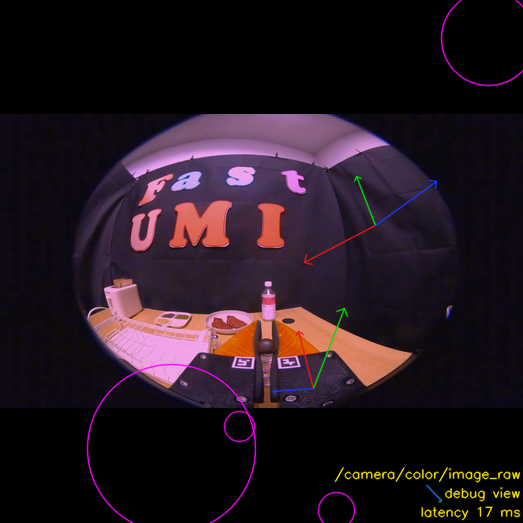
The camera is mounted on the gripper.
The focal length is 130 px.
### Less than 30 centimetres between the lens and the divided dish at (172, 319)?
no

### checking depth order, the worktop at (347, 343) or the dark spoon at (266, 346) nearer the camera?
the dark spoon

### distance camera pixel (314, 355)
6.3 centimetres

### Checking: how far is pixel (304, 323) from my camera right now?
48.3 centimetres

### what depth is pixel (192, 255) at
62.5 centimetres

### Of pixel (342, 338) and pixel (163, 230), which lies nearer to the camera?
pixel (342, 338)

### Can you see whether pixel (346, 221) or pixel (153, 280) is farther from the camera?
pixel (346, 221)

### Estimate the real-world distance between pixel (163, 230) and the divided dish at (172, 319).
55.2 centimetres

